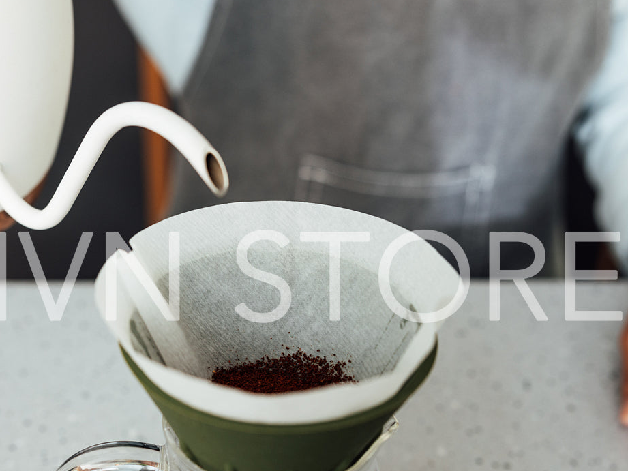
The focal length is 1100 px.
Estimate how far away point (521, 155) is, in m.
0.923
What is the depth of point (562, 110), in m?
0.913
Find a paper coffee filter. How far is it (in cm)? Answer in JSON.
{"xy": [293, 330], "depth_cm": 43.2}
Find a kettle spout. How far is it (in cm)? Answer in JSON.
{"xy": [93, 153], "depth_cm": 38.2}
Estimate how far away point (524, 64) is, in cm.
86.7
